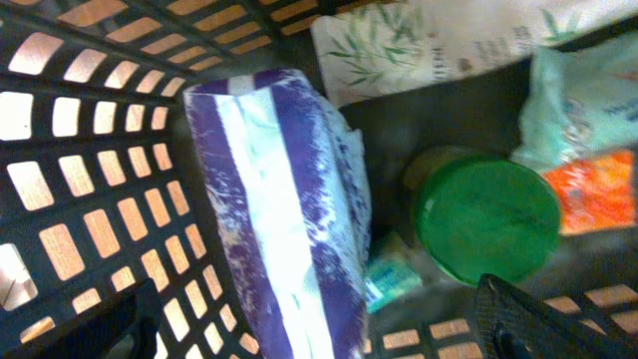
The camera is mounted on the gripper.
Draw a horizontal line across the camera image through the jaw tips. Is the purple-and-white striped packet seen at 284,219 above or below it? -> above
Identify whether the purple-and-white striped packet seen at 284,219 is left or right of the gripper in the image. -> left
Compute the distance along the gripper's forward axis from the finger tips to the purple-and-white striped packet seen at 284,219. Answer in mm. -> 41
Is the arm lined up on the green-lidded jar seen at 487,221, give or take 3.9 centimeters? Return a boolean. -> false
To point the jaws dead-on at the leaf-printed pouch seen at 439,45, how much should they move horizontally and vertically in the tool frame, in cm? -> 6.8 to the right / 6.0 up
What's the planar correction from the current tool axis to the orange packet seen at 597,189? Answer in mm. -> 178 to the right / 23 down
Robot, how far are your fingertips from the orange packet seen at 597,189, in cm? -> 21.0
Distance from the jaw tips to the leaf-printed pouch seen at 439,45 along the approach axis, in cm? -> 12.6
